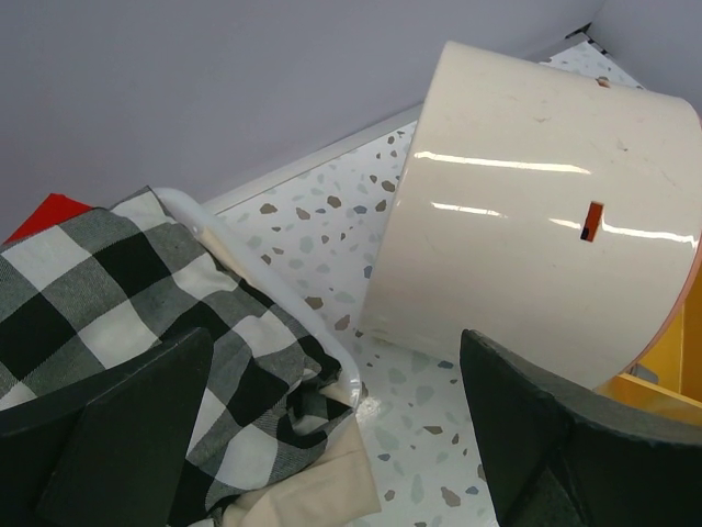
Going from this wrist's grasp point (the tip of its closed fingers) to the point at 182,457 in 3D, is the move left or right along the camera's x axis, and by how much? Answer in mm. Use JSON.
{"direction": "left", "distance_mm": 43}

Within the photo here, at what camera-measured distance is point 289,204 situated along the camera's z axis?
0.504m

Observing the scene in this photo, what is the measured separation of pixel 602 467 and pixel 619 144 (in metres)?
0.233

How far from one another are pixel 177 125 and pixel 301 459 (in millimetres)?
328

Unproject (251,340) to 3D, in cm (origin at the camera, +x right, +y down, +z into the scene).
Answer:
(-7.5, 5.2, 30.0)

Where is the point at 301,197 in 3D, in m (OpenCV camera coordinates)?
(-0.068, -0.083, 0.510)

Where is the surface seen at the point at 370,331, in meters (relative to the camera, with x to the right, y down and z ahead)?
(0.010, 0.050, 0.338)

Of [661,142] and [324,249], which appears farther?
[324,249]

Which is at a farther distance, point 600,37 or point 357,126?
point 600,37

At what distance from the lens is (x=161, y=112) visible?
0.389 metres

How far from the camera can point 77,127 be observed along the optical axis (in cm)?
35.2

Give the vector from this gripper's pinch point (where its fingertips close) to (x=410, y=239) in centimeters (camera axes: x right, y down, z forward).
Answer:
(3.9, -4.0, 10.0)

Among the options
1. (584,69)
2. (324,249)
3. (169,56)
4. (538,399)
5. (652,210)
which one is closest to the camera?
(538,399)

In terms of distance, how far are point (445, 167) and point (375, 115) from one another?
1.237 ft

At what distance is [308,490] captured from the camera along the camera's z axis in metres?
0.256

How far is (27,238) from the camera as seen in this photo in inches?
11.72

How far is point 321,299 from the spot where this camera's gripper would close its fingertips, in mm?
310

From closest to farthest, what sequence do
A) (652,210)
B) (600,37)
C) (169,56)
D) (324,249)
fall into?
(652,210) → (169,56) → (324,249) → (600,37)

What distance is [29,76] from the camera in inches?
11.83

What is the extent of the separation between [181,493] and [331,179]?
36.7cm

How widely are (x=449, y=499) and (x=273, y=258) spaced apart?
294 millimetres

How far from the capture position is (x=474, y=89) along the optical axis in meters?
0.256

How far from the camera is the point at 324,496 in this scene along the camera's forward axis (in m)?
0.255

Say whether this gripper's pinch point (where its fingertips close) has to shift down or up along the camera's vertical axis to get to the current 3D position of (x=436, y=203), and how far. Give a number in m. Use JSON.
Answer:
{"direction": "up", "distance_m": 0.060}

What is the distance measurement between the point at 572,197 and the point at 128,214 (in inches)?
12.47

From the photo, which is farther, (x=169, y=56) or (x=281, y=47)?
(x=281, y=47)

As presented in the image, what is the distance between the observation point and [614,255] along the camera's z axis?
23.0 cm
